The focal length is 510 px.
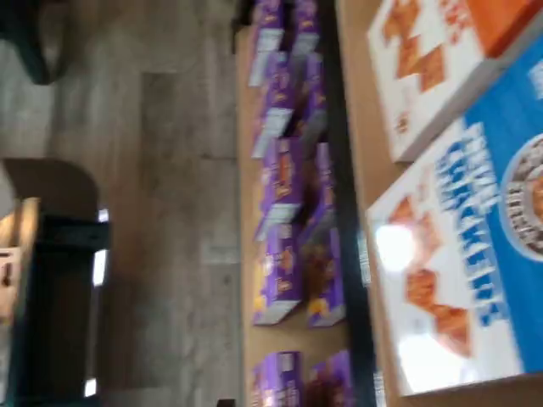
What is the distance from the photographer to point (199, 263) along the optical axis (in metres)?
1.116

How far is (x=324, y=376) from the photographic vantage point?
90.9 centimetres

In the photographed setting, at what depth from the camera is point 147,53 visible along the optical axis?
4.321 feet

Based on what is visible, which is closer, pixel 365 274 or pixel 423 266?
pixel 423 266

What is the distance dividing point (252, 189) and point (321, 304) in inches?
12.53

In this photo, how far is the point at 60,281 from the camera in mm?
716

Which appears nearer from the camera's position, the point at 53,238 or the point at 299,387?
the point at 53,238

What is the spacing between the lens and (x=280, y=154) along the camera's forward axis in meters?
0.948

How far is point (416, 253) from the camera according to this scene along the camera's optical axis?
0.334 meters

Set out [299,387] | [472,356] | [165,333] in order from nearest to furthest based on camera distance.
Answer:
[472,356], [299,387], [165,333]

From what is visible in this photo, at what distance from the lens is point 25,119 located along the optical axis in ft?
3.838

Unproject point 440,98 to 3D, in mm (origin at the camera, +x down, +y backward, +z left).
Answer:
(-81, -365, -115)

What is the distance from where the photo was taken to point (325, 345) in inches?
40.38

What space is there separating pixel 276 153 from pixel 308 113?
0.156 m

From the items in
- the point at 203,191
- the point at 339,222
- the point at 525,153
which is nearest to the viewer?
the point at 525,153

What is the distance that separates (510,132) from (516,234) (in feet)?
0.165

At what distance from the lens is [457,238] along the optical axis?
290mm

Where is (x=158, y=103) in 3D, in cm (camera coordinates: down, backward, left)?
(-27.0, -126.2, 29.7)

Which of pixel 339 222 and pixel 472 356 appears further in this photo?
pixel 339 222

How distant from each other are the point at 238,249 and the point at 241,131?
0.285 m

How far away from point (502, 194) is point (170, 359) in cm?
88.5

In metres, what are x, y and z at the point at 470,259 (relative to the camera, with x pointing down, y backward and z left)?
(0.025, -0.279, -0.104)

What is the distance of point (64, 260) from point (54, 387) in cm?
17.0
